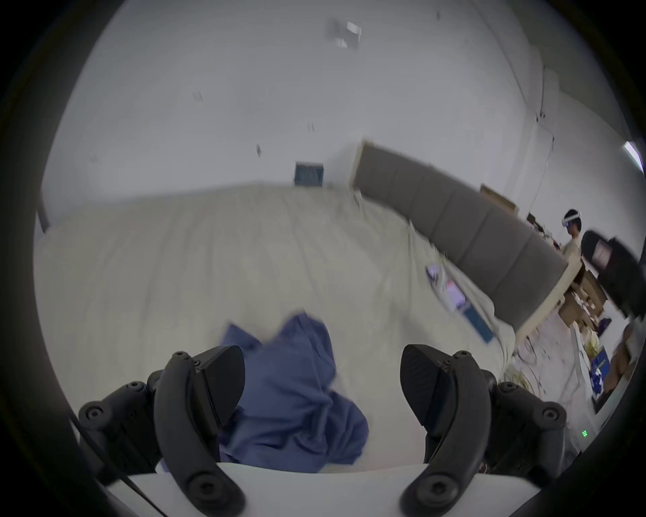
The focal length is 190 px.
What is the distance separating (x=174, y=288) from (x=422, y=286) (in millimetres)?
649

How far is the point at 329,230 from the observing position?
662 mm

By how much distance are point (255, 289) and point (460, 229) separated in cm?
68.8

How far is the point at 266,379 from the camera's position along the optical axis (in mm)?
243

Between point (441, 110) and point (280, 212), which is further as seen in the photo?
point (441, 110)

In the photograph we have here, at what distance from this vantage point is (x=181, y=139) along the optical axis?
0.634m

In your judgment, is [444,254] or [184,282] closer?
[184,282]

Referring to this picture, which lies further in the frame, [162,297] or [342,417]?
[162,297]

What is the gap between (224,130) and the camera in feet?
2.357

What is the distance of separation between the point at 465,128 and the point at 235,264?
233.0 centimetres

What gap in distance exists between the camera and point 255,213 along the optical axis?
66.9cm

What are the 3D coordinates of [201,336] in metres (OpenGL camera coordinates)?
(-0.221, -0.141, -0.281)

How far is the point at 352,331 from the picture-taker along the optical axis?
0.371 meters

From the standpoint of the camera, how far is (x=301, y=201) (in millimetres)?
827

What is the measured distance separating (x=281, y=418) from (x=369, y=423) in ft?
0.480

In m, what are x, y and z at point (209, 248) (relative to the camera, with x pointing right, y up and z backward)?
(-0.311, 0.028, -0.462)

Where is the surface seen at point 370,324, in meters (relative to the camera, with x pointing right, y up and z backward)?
(0.102, -0.143, -0.392)

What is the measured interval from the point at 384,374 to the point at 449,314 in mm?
291

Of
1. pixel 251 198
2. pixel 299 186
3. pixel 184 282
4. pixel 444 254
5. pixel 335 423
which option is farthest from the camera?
pixel 299 186

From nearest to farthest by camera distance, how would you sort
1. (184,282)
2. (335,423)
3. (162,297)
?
1. (335,423)
2. (162,297)
3. (184,282)

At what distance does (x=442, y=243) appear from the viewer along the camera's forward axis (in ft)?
2.107

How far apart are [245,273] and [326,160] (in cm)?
92.1

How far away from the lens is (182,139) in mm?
635
